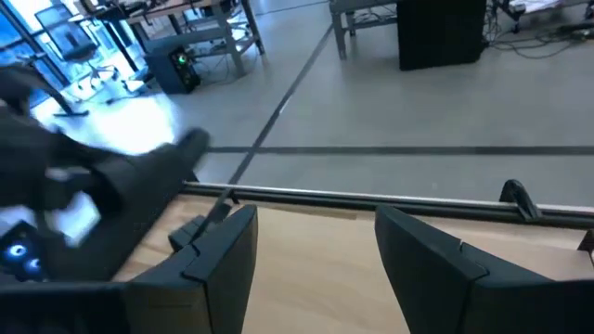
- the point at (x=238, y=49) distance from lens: 3.5 m.
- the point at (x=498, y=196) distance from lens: 1.5 m.
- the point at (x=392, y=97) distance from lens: 2.4 m.
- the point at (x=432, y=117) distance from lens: 2.1 m.
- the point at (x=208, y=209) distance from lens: 0.7 m.
